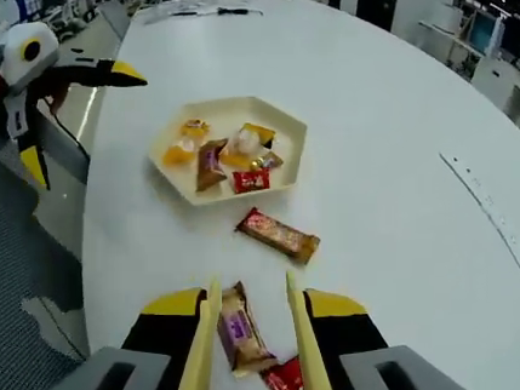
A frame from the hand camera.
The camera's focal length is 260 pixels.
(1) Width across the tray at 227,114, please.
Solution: Somewhere near 21.3 centimetres.
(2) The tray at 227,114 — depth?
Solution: It's 40.0 centimetres away.
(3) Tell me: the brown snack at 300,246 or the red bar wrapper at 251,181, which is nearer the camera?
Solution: Going with the brown snack.
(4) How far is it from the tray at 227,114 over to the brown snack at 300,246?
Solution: Estimated: 24.4 centimetres.
